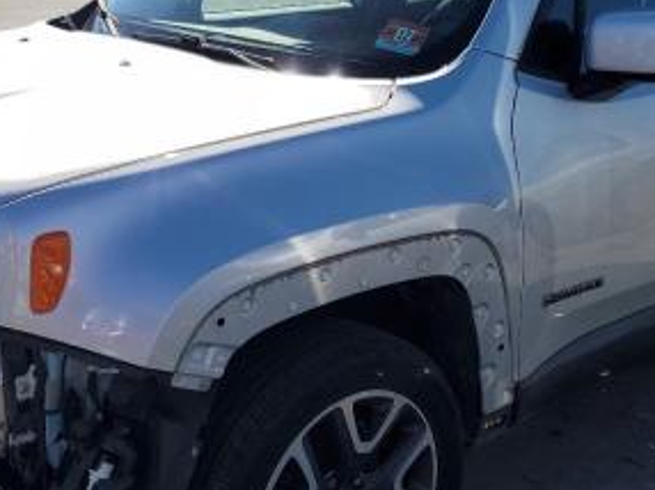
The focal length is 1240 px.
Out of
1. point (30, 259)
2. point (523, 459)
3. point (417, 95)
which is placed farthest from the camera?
point (523, 459)

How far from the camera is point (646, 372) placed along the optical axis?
197 inches

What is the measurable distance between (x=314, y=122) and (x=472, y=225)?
478 millimetres

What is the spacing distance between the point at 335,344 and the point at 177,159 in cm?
56

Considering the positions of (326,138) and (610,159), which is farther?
(610,159)

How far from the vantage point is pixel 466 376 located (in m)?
3.25

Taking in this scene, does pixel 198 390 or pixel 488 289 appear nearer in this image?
pixel 198 390

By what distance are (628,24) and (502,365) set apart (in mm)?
950

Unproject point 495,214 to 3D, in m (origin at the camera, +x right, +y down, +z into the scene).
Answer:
(0.43, -0.08, 3.13)

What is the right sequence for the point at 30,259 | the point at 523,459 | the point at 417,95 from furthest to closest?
the point at 523,459 → the point at 417,95 → the point at 30,259

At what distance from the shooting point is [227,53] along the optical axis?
3479 millimetres

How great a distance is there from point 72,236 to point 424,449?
44.1 inches

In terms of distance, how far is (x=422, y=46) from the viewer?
3277 mm

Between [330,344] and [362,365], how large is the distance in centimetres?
9

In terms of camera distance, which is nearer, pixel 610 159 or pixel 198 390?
pixel 198 390

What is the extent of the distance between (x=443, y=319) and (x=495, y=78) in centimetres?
64

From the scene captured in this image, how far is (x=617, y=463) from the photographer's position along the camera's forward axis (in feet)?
13.8

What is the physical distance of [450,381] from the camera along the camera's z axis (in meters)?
3.28

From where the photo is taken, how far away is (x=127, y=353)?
2473 mm

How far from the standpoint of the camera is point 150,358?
97.5 inches

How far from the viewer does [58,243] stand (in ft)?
8.21

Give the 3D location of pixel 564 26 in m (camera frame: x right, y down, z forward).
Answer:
(0.66, -0.61, 3.41)

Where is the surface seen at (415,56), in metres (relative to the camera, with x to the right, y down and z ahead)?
(0.23, -0.50, 3.26)
